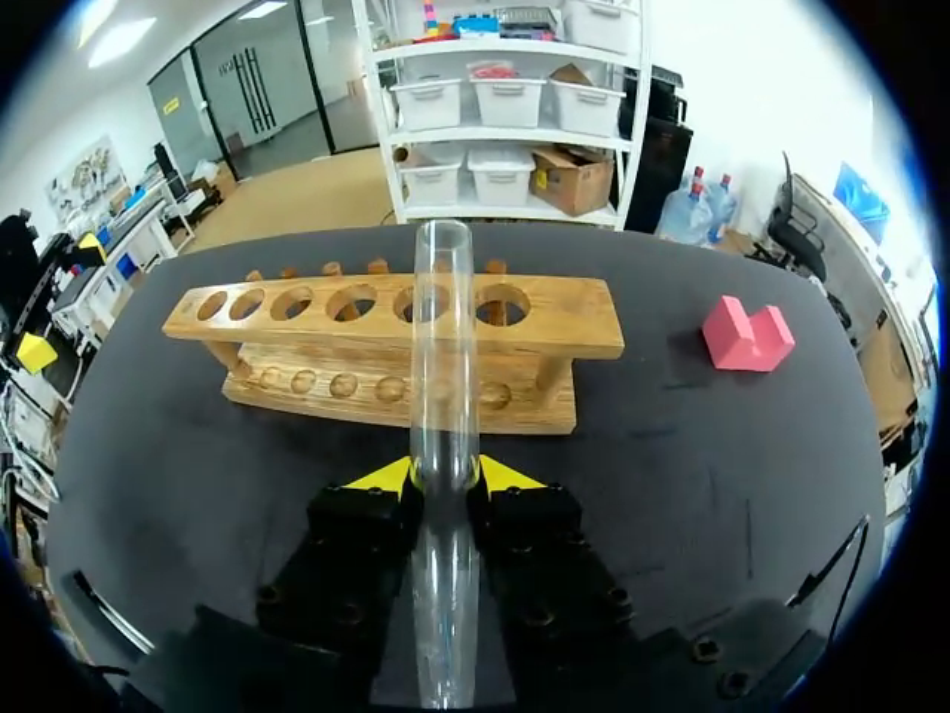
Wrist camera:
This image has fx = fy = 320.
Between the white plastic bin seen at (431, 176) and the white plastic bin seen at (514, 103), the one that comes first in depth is the white plastic bin seen at (514, 103).
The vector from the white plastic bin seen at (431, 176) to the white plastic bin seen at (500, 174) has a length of 32 cm.
